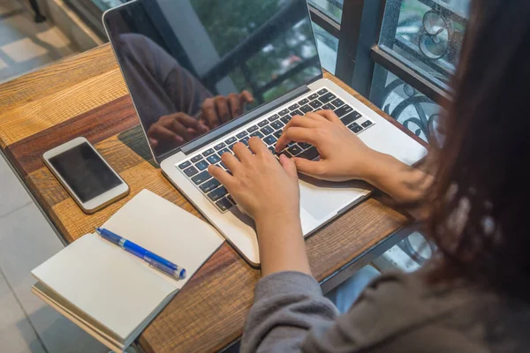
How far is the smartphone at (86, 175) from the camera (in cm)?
77.7
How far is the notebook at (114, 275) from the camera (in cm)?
64.9
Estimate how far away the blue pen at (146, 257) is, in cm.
66.3
